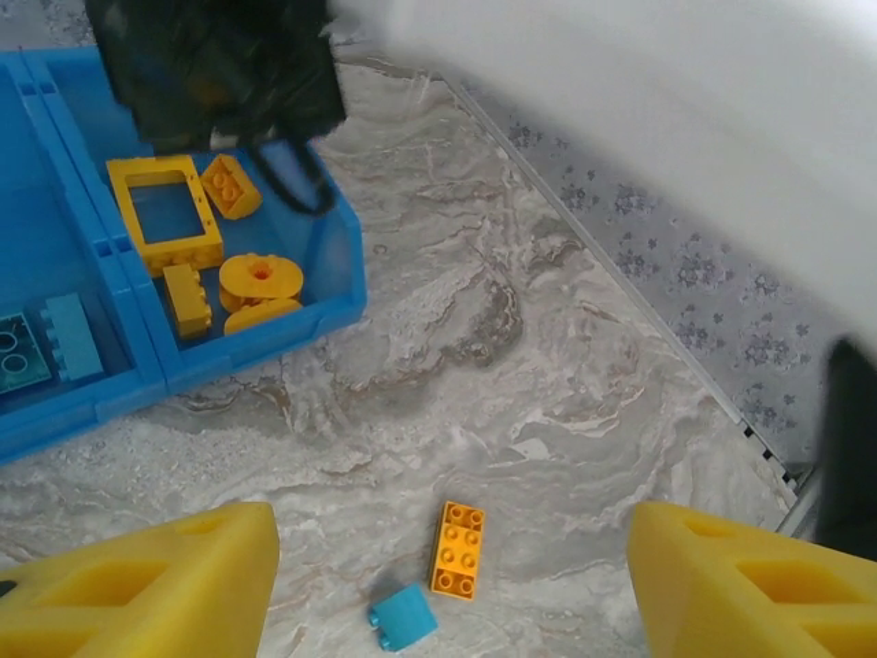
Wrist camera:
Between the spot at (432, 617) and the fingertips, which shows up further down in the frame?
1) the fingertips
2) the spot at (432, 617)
2
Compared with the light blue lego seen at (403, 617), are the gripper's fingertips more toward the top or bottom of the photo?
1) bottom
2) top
2
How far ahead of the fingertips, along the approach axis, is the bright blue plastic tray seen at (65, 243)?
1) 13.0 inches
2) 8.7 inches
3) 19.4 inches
1
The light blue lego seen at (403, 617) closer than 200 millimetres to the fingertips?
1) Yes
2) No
2
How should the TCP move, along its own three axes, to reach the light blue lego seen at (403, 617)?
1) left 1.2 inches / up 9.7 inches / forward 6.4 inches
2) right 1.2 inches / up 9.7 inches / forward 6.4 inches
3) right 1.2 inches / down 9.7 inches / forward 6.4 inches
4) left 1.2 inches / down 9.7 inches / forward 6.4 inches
4
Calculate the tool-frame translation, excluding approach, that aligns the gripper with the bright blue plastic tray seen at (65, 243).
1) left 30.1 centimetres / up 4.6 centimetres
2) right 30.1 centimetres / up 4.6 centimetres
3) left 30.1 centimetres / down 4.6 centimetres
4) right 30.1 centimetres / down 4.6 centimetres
3
